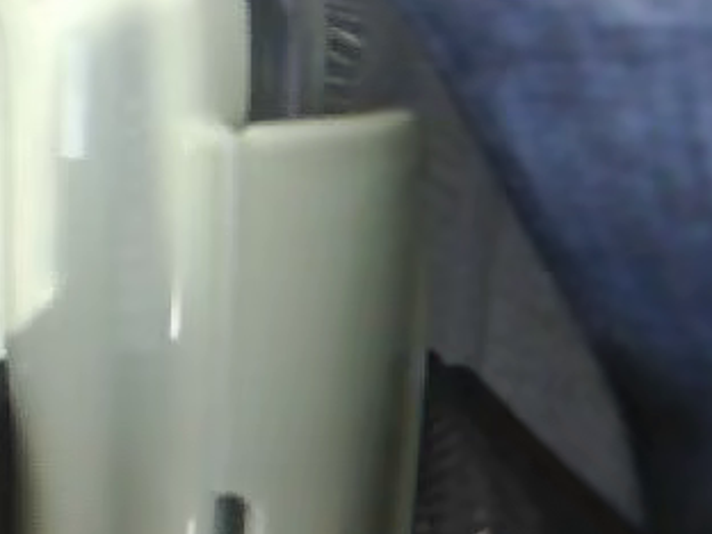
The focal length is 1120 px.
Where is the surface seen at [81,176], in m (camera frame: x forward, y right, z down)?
(0.087, -0.022, -0.007)

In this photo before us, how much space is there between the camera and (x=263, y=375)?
8.7 cm

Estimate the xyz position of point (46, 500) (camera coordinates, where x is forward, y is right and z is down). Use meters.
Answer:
(0.099, -0.027, 0.021)

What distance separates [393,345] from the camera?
0.094m

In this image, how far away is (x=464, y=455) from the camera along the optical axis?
0.098 metres

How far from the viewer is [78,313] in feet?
0.298

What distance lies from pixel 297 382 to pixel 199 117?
0.073 feet

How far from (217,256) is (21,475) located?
35 millimetres

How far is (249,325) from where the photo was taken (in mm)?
86

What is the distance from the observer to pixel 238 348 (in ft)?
0.283

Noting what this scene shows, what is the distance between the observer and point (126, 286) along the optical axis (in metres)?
0.088

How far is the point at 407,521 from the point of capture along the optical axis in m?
0.111
